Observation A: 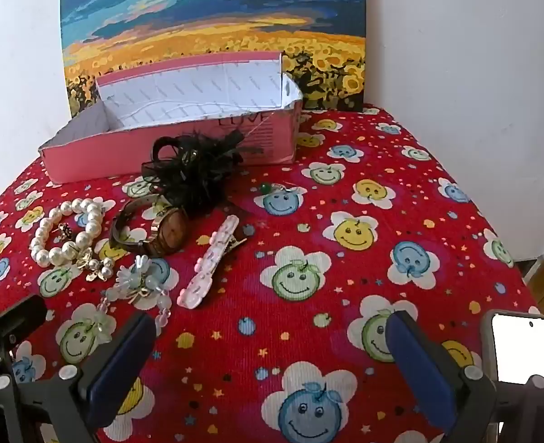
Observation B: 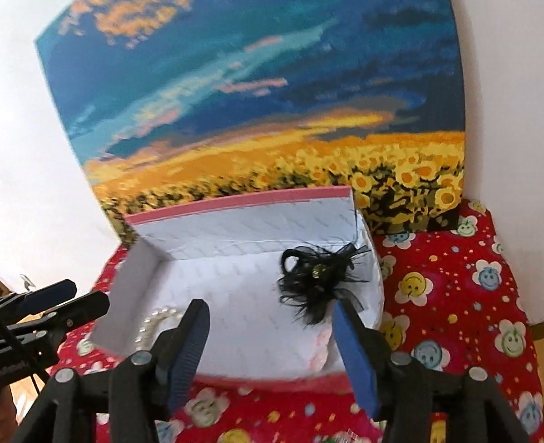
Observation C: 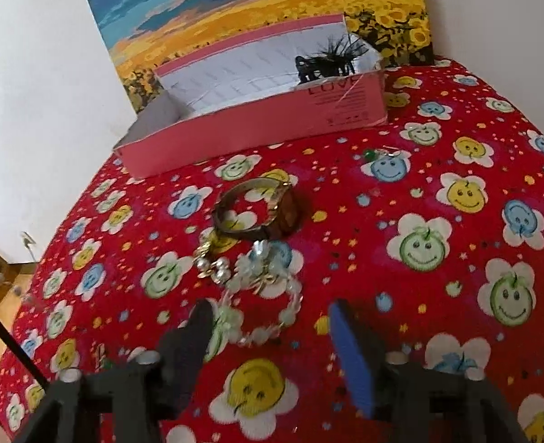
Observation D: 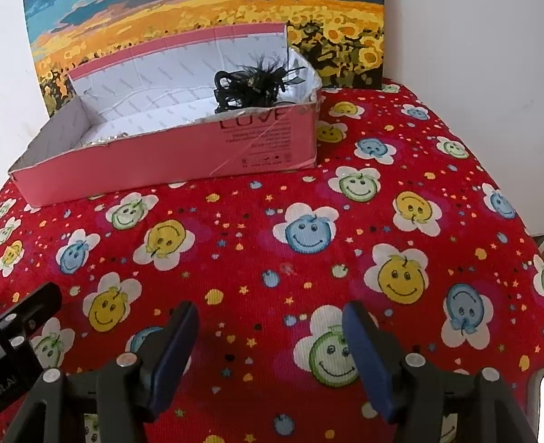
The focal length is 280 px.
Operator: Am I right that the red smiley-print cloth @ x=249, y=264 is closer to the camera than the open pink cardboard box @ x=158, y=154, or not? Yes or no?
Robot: yes
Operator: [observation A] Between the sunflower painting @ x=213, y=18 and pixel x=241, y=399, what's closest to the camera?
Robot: pixel x=241, y=399
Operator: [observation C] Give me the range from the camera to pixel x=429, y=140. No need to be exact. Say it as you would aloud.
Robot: seven inches
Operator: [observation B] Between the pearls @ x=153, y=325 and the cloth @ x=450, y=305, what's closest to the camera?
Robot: the cloth
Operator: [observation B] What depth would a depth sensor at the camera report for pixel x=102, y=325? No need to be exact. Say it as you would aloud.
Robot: ten inches
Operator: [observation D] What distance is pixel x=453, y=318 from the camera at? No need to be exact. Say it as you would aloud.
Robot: five inches
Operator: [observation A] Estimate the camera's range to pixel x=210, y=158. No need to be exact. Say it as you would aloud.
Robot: eight inches
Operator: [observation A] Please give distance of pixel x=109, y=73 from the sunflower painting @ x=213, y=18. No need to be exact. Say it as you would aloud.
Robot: seven inches
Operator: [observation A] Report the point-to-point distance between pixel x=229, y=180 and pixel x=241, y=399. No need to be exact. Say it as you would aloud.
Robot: seven inches
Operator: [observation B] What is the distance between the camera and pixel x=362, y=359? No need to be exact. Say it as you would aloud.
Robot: three inches
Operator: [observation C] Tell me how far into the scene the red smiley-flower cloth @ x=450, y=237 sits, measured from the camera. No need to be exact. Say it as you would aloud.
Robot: five inches
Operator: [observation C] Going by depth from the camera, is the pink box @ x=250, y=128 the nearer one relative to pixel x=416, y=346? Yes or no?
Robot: no
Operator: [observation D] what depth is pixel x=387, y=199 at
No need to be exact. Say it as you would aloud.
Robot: seven inches
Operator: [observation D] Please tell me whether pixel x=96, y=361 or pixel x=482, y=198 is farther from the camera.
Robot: pixel x=482, y=198
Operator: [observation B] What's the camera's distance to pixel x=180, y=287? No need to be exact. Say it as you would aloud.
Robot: thirteen inches
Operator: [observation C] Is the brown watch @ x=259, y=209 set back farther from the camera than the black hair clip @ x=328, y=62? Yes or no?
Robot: no
